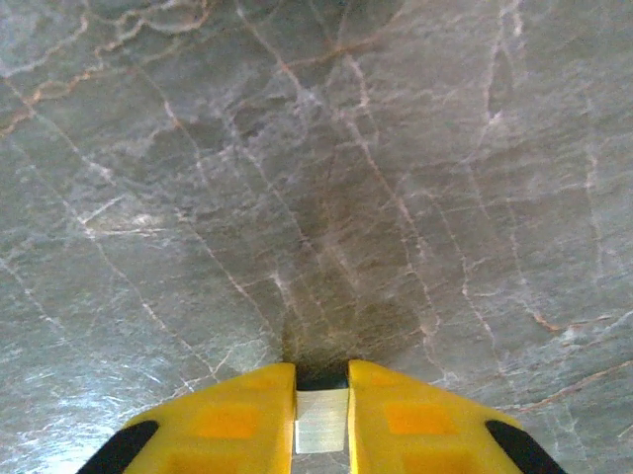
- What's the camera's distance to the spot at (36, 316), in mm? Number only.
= 77
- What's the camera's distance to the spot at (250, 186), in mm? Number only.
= 66
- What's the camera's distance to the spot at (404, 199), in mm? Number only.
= 70
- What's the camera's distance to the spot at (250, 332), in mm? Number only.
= 83
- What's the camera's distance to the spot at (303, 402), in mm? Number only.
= 89
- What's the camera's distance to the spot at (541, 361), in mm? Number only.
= 96
